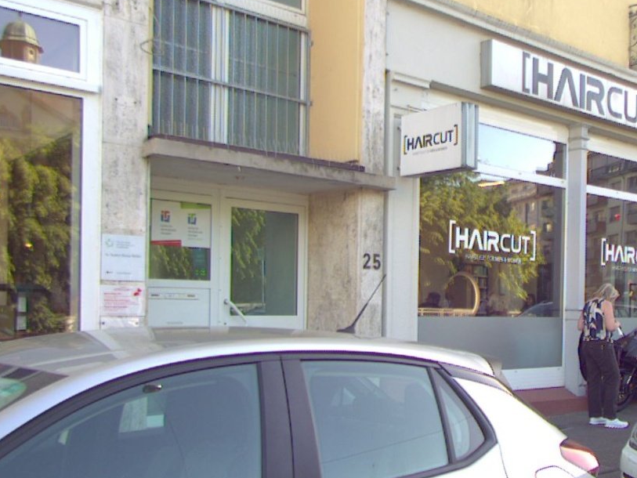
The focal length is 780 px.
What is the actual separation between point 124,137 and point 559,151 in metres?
5.99

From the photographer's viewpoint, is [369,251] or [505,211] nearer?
[369,251]

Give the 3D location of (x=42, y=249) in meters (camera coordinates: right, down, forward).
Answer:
(-2.59, 0.11, 7.71)

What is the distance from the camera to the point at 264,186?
321 inches

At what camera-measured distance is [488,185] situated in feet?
51.6

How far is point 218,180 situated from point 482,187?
30.8 feet

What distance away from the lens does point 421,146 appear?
25.7 ft

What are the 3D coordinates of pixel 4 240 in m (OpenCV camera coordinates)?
(-3.39, 0.04, 8.90)

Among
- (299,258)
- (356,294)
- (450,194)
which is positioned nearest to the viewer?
(356,294)

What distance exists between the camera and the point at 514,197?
52.8 feet

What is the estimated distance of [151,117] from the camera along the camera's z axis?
6744 millimetres

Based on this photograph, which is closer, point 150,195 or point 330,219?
point 150,195

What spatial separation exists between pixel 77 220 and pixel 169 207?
1.25 m

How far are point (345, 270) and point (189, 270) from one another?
60.1 inches

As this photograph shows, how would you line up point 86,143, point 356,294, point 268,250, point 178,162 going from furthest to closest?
point 268,250 > point 356,294 > point 178,162 > point 86,143

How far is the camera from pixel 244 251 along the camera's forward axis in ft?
31.5

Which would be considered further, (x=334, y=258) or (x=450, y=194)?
(x=450, y=194)

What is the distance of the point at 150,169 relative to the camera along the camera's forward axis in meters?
7.47

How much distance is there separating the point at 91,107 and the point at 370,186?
8.97 ft

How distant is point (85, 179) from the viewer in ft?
20.6

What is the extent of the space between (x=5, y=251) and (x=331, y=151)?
12.2 feet

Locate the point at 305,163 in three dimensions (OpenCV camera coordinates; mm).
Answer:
(-106, -644, 7130)

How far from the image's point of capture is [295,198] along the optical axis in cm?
836
